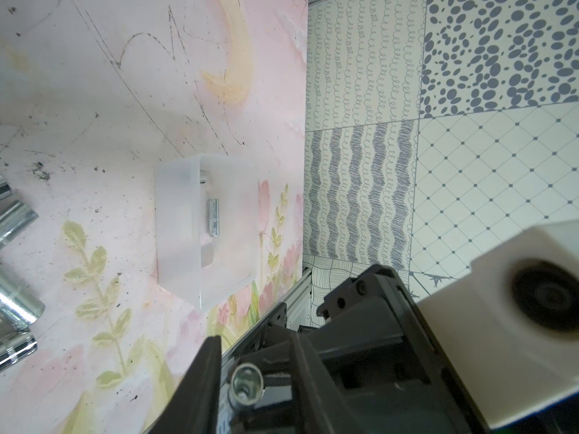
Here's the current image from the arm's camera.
What's the distance from the claw tips to the socket at [246, 382], in cm? No need to be exact.
Answer:
1 cm
